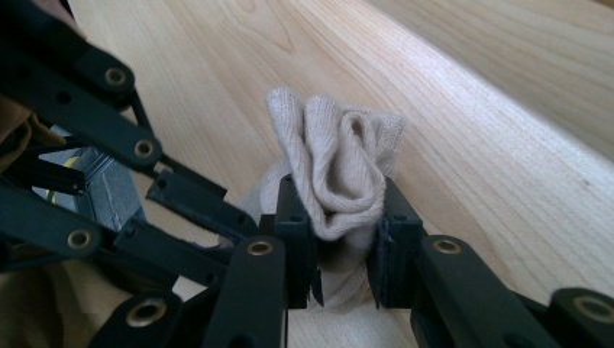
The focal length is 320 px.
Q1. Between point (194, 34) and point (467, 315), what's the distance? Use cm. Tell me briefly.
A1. About 22.5 cm, straight-line.

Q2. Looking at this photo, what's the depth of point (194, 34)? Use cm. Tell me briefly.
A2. The depth is 21.2 cm.

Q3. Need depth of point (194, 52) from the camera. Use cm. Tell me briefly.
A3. Close to 20.6 cm.

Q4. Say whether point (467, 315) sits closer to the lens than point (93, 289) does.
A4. yes

